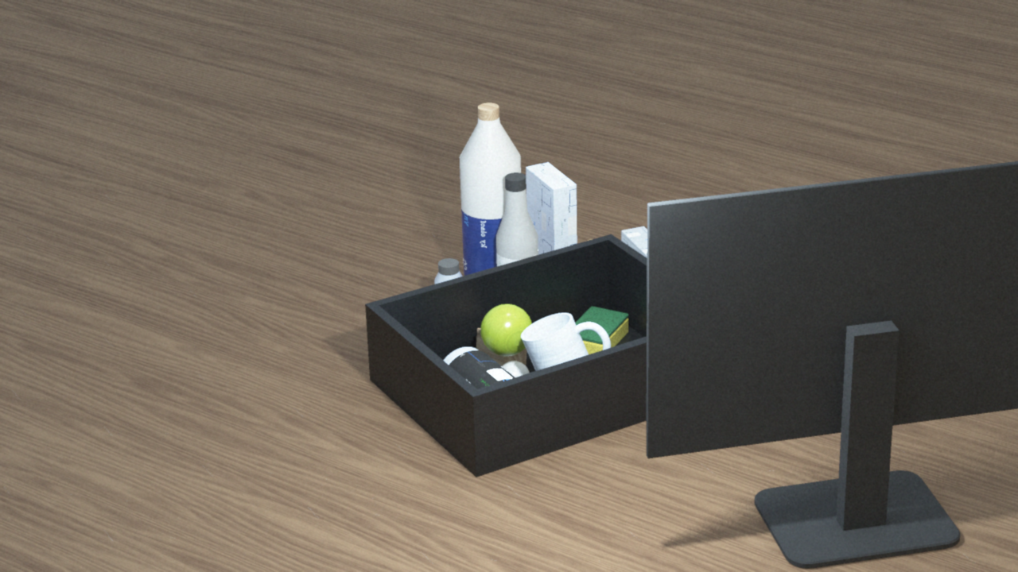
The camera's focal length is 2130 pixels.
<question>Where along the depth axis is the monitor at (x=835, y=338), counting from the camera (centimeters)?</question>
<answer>In this image, the depth of the monitor at (x=835, y=338) is roughly 249 cm.</answer>
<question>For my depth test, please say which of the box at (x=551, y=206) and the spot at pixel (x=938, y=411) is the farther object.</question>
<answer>Of the box at (x=551, y=206) and the spot at pixel (x=938, y=411), the one farther from the camera is the box at (x=551, y=206).</answer>
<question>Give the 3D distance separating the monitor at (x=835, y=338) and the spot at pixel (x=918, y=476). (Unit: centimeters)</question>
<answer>Between the monitor at (x=835, y=338) and the spot at pixel (x=918, y=476), the distance is 30 cm.</answer>
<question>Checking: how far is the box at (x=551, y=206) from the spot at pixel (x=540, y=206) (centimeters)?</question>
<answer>The actual distance between the box at (x=551, y=206) and the spot at pixel (x=540, y=206) is close to 4 cm.</answer>
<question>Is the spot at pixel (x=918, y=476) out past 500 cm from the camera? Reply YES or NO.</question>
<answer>NO.</answer>
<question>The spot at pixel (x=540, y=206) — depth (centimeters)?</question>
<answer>The depth of the spot at pixel (x=540, y=206) is 318 cm.</answer>
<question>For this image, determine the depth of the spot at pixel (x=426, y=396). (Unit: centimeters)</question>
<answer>The estimated depth of the spot at pixel (x=426, y=396) from the camera is 281 cm.</answer>
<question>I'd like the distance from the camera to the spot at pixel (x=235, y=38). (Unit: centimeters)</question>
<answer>The estimated depth of the spot at pixel (x=235, y=38) from the camera is 419 cm.</answer>
